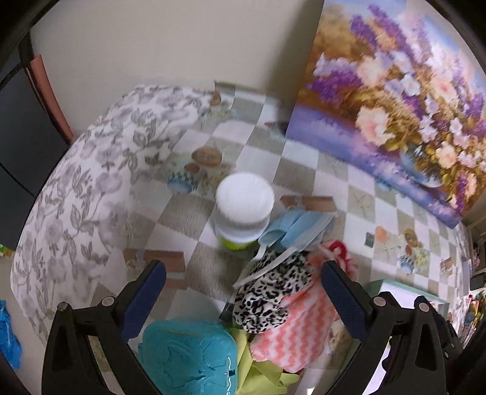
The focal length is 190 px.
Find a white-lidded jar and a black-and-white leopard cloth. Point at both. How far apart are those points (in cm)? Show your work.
White-lidded jar: pixel (245, 196), depth: about 15.7 cm
Black-and-white leopard cloth: pixel (257, 310), depth: about 14.7 cm
Offset in the image plane: about 10.0 cm
Depth offset = 15.7 - 14.7 = 1.0 cm
Total distance = sqrt(offset in the image plane^2 + depth offset^2) = sqrt(10.0^2 + 1.0^2) = 10.0 cm
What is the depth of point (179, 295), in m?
0.208
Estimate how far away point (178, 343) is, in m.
0.113
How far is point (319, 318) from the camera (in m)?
0.178
